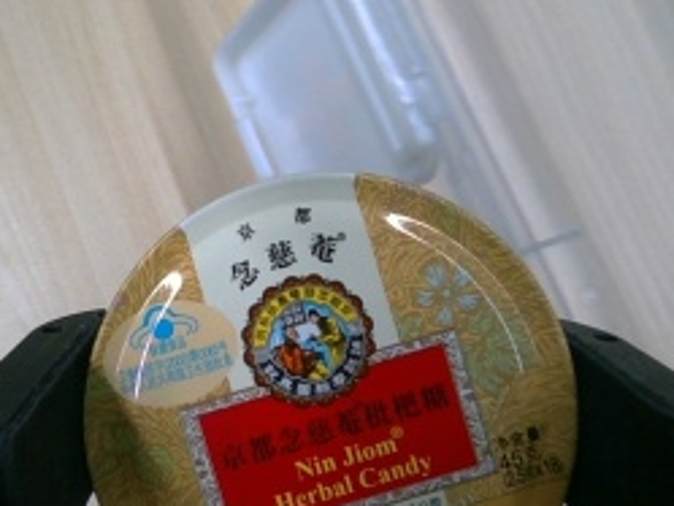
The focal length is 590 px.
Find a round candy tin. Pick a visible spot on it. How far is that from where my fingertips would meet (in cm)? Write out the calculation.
Where the fingertips would meet: at (305, 337), depth ≈ 11.2 cm
Round candy tin: at (328, 412), depth ≈ 7.8 cm
Forward = object depth - fingertip depth = 7.8 - 11.2 = -3.4 cm
Right of the fingertips ≈ 0.0 cm
Down from the fingertips ≈ 0.8 cm
Total distance = sqrt(forward^2 + right^2 + down^2) = sqrt((-3.4)^2 + 0.0^2 + 0.8^2) = 3.5 cm
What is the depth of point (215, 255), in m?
0.08
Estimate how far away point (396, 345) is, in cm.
7.8
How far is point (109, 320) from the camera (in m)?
0.08
